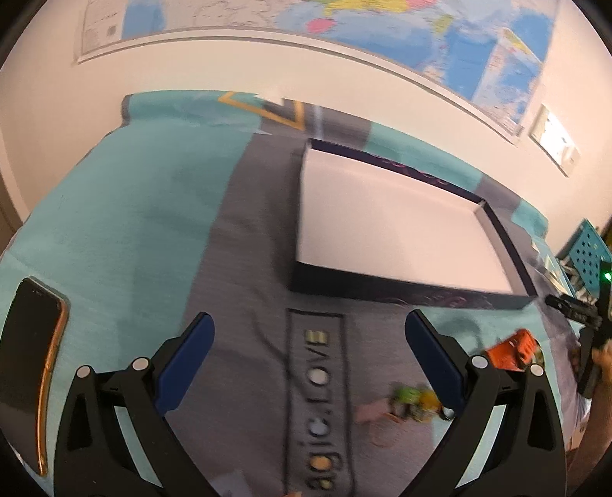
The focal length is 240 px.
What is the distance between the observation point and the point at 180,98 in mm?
282

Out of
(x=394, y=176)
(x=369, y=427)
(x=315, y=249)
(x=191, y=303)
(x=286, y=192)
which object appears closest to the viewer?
(x=369, y=427)

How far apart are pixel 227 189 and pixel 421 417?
0.244 metres

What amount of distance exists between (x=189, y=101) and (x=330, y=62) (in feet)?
0.729

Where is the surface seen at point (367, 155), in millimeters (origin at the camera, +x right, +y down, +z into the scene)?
(77, -116, 274)

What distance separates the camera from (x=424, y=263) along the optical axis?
206 millimetres

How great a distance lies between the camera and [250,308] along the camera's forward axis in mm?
144

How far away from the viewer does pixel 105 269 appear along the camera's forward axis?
5.03 inches

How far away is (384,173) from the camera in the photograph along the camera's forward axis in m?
0.285

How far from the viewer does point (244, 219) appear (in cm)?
19.0

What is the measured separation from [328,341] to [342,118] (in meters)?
0.313

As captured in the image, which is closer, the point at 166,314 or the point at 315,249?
the point at 166,314

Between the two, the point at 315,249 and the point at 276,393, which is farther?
the point at 315,249

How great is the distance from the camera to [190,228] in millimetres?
172

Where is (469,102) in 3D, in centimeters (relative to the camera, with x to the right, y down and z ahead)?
(27.7, -24.8, 27.5)

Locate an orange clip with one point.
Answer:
(515, 348)

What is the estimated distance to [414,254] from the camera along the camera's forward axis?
211 millimetres

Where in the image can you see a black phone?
(31,364)

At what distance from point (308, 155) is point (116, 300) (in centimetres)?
25.0
